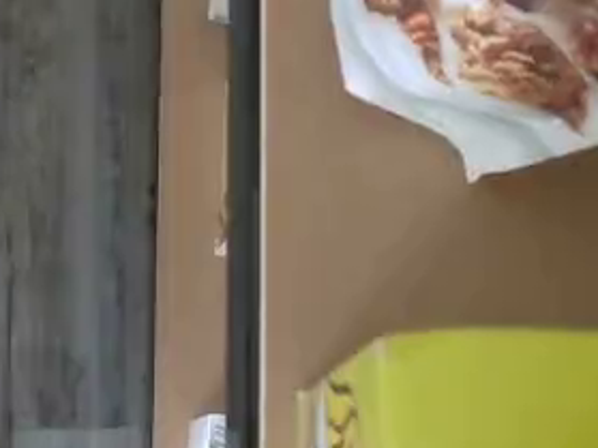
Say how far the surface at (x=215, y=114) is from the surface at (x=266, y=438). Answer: 27.4 in
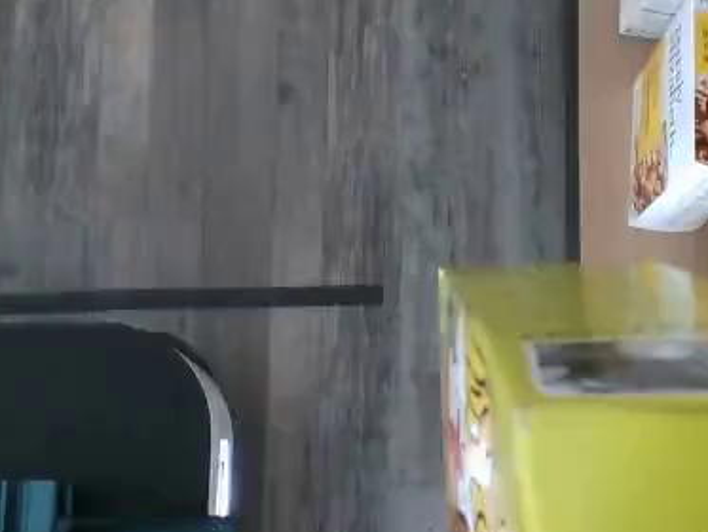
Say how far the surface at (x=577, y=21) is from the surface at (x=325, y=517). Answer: 19.7 in
